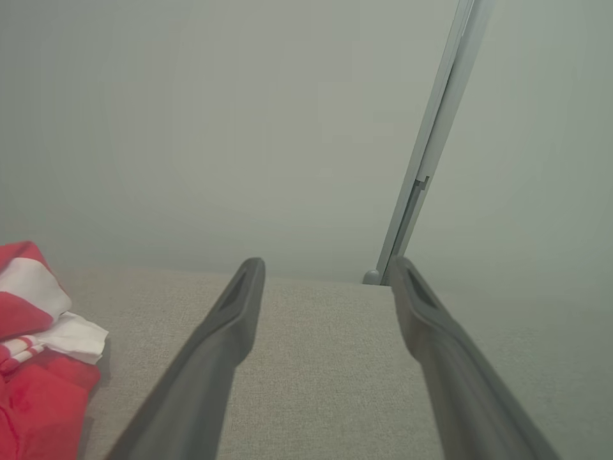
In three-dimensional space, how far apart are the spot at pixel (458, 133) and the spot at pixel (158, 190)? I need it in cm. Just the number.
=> 66
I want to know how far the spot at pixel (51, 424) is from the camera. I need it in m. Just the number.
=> 0.19
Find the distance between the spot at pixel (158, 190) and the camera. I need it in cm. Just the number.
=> 66
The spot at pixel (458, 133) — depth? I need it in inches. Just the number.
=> 27
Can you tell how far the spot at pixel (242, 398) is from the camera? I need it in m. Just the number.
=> 0.27
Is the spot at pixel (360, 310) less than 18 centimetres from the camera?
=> no
